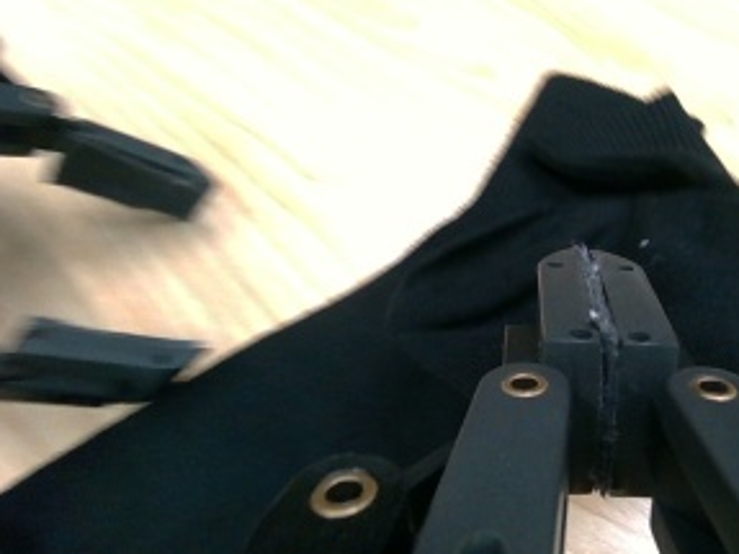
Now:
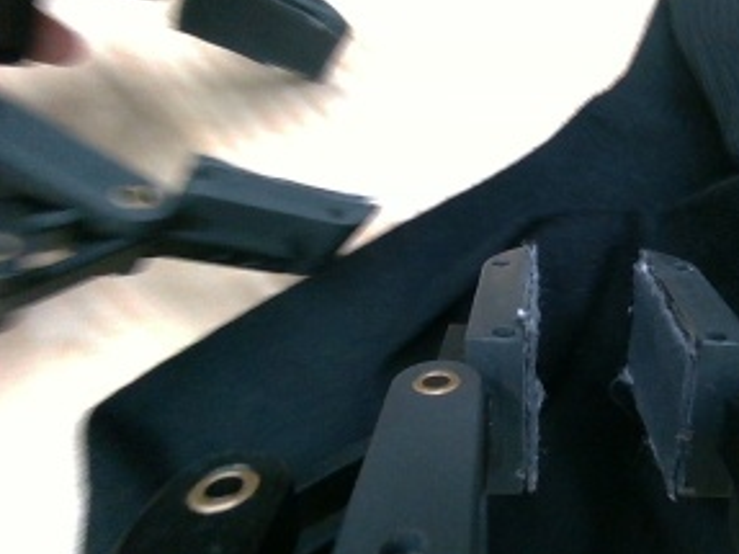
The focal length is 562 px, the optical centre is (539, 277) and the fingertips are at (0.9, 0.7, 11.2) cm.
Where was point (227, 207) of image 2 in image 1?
[56, 360]
